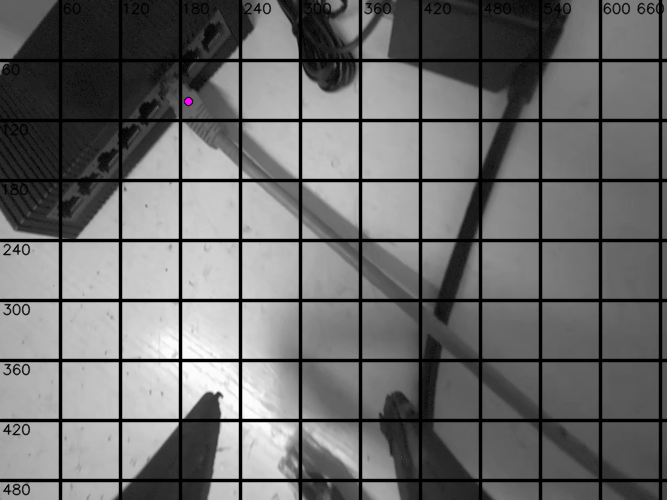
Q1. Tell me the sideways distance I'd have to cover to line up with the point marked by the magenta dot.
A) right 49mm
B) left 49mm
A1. B

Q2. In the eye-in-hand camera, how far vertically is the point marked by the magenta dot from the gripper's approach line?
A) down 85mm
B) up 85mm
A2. B

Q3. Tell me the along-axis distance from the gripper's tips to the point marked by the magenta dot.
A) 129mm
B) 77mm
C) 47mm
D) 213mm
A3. B

